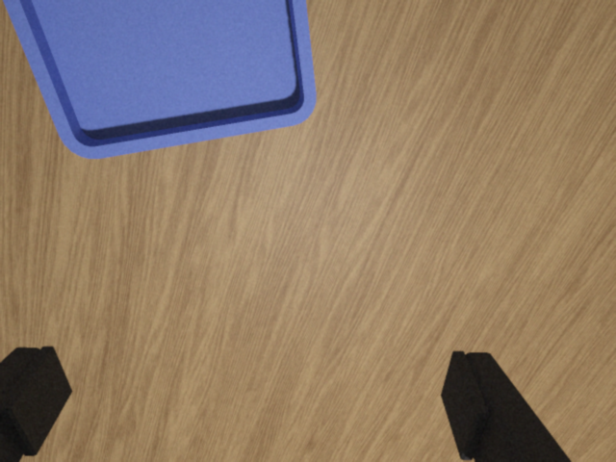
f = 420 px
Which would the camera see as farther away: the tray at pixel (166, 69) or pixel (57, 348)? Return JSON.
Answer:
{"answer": "pixel (57, 348)"}
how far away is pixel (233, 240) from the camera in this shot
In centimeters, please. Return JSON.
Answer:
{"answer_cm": 30.3}
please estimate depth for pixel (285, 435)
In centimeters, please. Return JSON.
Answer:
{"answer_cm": 41.0}
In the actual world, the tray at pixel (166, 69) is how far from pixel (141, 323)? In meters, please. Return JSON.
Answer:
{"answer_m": 0.188}
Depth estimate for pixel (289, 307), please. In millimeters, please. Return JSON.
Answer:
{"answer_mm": 340}
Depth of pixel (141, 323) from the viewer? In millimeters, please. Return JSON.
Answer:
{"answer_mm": 322}
